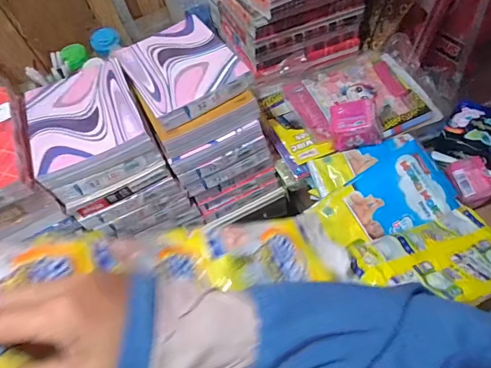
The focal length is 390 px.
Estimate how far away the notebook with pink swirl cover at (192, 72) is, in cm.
64.1
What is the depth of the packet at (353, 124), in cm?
69.4
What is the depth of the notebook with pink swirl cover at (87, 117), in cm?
60.4
